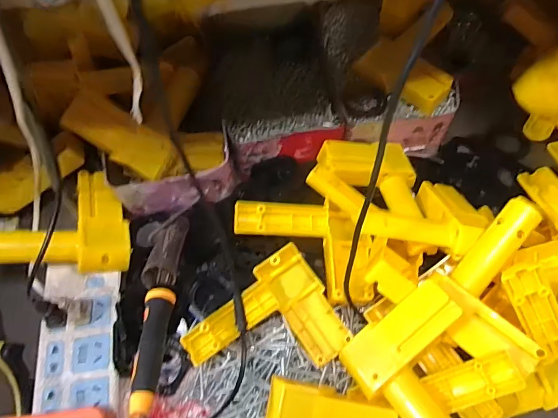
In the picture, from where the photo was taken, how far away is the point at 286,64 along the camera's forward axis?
0.56 metres

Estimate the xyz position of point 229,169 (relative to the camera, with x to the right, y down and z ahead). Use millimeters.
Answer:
(-53, -43, 463)

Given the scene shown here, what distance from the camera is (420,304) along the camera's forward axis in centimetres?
33.9

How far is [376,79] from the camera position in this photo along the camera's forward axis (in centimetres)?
49.7

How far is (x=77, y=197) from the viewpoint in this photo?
464mm

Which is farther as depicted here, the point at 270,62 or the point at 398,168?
the point at 270,62

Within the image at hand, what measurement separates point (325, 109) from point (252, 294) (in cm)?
24.1

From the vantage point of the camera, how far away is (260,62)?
1.890 feet

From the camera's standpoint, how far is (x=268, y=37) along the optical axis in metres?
0.58

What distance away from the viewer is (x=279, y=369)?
0.39 metres

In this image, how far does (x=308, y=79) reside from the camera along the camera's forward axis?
1.754 ft

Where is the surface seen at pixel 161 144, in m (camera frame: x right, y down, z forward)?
(-0.128, -0.071, 0.474)

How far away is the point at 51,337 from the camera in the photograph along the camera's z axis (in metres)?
0.42

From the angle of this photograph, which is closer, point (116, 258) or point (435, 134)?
point (116, 258)

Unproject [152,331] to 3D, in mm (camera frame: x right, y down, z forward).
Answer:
(-103, 102, 341)

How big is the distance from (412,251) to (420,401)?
148 mm

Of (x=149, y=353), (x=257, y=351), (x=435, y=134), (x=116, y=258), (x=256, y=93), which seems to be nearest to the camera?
(x=149, y=353)

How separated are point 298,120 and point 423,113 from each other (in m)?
0.15

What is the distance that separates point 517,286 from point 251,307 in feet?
0.81

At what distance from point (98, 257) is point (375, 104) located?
35.3 centimetres

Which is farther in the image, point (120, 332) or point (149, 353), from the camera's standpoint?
point (120, 332)

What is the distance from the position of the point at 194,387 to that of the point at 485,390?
0.887 ft

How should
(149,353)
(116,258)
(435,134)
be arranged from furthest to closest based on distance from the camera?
(435,134) → (116,258) → (149,353)
